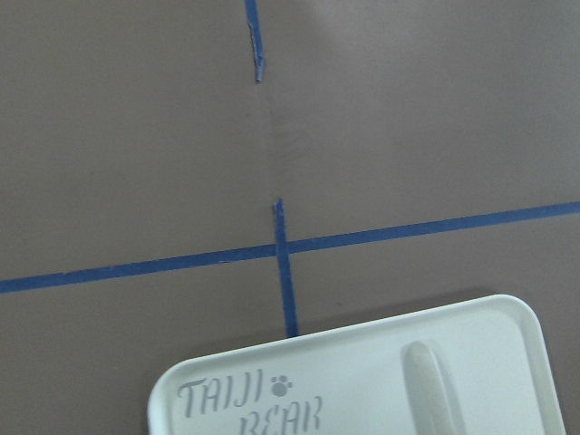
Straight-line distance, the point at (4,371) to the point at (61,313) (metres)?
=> 0.055m
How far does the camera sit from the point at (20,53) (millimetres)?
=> 343mm
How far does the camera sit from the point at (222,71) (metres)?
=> 0.360m
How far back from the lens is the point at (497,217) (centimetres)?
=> 36.6cm
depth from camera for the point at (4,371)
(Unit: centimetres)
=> 30.5cm
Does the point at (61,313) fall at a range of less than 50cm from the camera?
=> Yes
